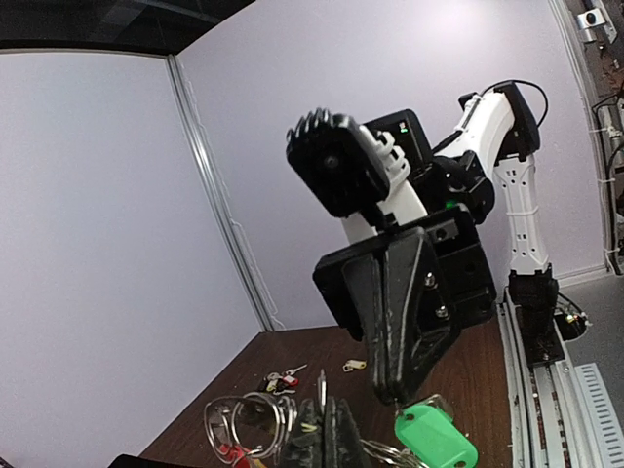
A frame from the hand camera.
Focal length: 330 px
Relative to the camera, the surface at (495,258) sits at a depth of 710 mm.
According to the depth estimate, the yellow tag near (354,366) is 672 mm from the camera.
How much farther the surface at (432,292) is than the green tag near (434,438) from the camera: 42 mm.
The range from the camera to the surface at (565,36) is 476 mm.
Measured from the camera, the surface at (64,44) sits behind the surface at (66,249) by 1050 mm.
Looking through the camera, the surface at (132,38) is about 2200 mm away.
